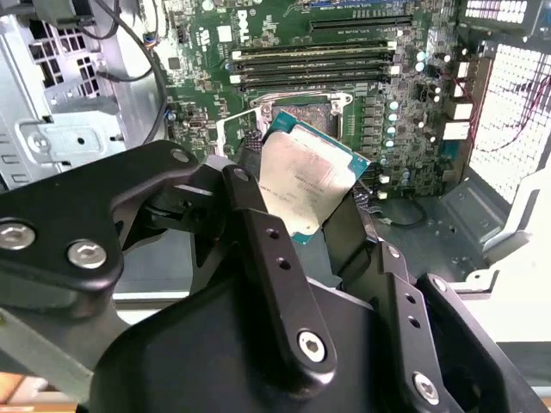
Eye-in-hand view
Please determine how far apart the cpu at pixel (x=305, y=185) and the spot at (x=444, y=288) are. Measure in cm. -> About 6.6 cm.
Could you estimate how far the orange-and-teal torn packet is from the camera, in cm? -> I don't see the orange-and-teal torn packet anywhere in the frame.
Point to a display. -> I don't see the display anywhere in the frame.
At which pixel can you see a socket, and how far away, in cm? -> (x=301, y=104), 34.5 cm
